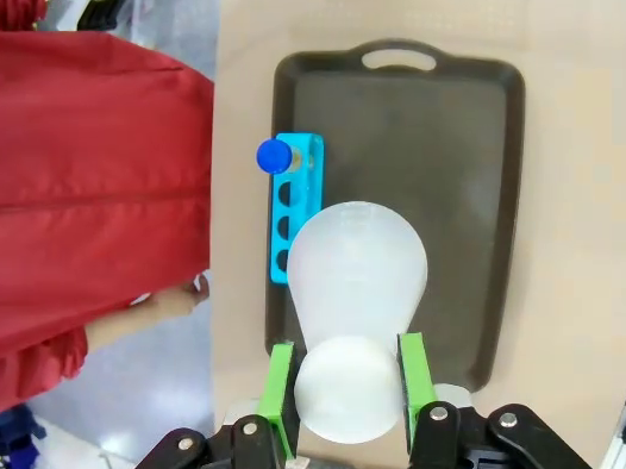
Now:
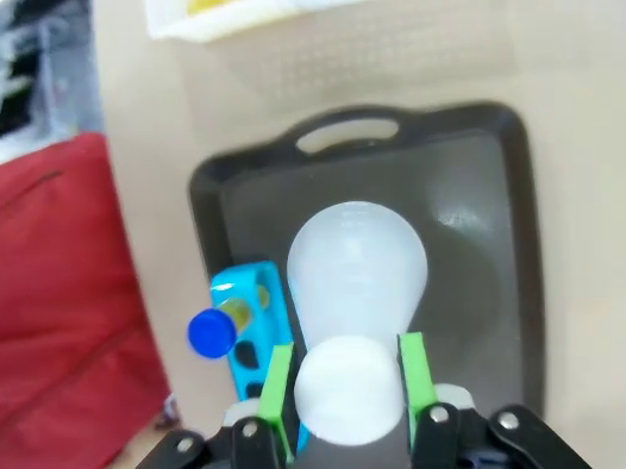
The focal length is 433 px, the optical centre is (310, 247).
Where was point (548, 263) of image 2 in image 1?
[525, 190]
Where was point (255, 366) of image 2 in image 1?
[291, 204]
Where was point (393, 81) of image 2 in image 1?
[438, 34]
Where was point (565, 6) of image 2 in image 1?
[576, 13]
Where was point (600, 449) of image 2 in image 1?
[547, 375]
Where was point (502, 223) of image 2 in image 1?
[495, 149]
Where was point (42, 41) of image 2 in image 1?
out of view
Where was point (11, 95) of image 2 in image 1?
[101, 0]
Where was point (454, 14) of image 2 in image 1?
[491, 0]
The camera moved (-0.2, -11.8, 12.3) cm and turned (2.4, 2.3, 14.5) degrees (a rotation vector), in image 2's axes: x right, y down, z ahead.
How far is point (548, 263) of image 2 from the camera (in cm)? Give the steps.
Match in image 1: (525, 190)
Lens distortion: too large to triangulate
Depth by eye ≈ 34.2 cm
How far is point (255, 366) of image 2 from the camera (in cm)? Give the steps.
Match in image 1: (291, 204)
Lens distortion: small
Without the rotation = (291, 204) rotated by (-2.4, -2.3, -14.5) degrees = (266, 230)
Parallax in y = 230 - 366 = -136 px
Pixels from centre = 230 - 247 = -17 px
Depth = (focal length · move down - pixels from centre · move ahead) / parallax = (433 · (-11.8) - (-17) · 12.3) / (-136) = (-5109.4 - (-209.1)) / (-136) = -4900.3 / (-136) = 36.0 cm
